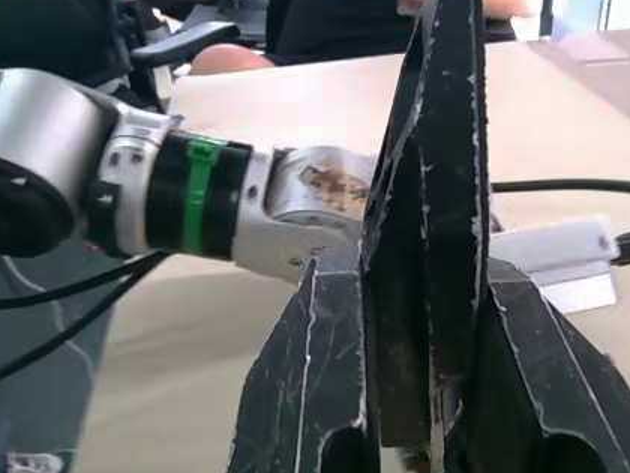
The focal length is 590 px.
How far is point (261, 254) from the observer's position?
263mm

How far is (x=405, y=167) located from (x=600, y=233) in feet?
0.382

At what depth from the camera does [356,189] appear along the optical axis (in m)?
0.257

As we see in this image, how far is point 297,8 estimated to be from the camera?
117.1cm

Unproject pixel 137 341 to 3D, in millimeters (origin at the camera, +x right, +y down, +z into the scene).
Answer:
(-91, 54, 319)

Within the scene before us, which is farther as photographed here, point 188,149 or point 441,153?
point 188,149

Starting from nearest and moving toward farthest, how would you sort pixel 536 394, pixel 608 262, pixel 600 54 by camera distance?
pixel 536 394, pixel 608 262, pixel 600 54

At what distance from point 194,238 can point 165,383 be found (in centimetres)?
7.8

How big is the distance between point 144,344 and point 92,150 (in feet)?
0.356

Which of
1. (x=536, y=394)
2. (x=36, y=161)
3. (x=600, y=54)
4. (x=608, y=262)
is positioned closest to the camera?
(x=536, y=394)

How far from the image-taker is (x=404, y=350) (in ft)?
0.257

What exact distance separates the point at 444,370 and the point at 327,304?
1.8cm

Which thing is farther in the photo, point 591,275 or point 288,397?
point 591,275

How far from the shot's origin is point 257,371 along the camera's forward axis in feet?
0.222

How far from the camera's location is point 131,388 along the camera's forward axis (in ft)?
0.961

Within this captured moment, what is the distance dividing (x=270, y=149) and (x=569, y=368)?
217 millimetres

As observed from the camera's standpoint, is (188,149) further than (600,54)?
No

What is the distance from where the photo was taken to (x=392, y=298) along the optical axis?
2.99 inches

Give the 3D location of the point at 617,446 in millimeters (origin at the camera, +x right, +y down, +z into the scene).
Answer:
(30, 21, 57)

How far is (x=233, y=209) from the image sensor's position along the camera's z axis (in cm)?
25.7

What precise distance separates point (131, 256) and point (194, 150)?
0.056 metres

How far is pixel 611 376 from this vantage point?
2.48 inches

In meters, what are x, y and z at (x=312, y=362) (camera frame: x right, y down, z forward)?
(0.000, 0.014, 0.066)
